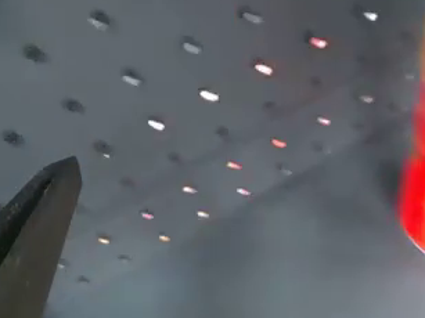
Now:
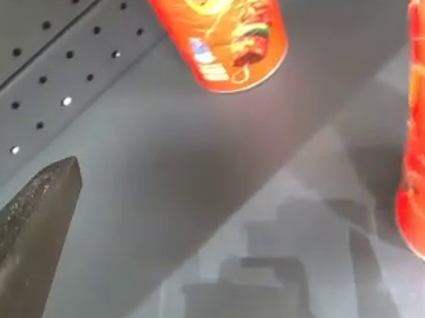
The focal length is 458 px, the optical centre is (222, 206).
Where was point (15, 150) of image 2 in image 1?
[163, 237]
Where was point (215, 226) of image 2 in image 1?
out of view
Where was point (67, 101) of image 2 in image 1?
[243, 192]
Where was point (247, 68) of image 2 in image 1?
out of view
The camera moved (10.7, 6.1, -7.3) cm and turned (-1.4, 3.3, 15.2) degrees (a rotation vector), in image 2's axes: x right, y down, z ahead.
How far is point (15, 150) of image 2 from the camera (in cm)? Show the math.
Same point in image 1: (163, 237)
Lens distortion: small
Without the rotation = (163, 237) rotated by (1.4, -3.3, -15.2) degrees = (145, 244)
Disparity in x = 145 - 15 = 130 px
Pixels from centre = 145 - 222 = -77 px
Depth = (focal length * move right - pixels from centre * move ahead) / disparity = (458 * 10.7 - (-77) * (-7.3)) / 130 = (4900.6 - 562.1) / 130 = 4338.5 / 130 = 33.4 cm
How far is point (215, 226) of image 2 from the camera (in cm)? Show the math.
Same point in image 1: out of view, so can't triangulate
Estimated depth ≈ 23.4 cm
